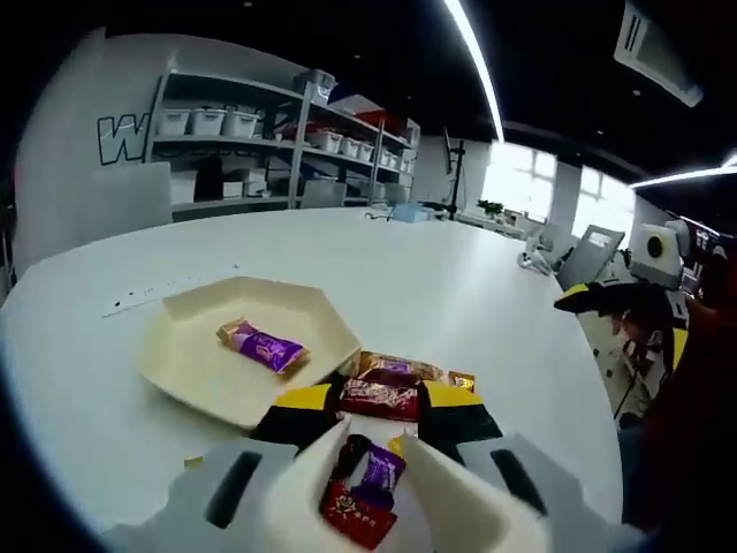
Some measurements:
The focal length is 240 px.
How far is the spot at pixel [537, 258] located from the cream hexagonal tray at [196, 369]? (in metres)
0.912

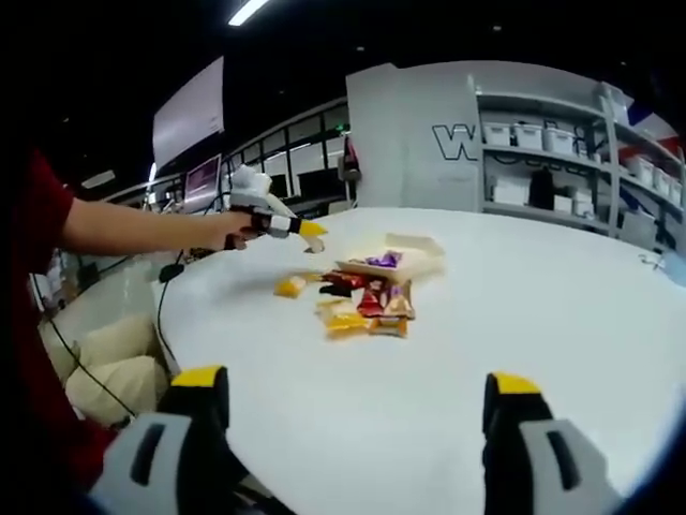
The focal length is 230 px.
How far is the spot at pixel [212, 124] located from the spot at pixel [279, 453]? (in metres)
0.878

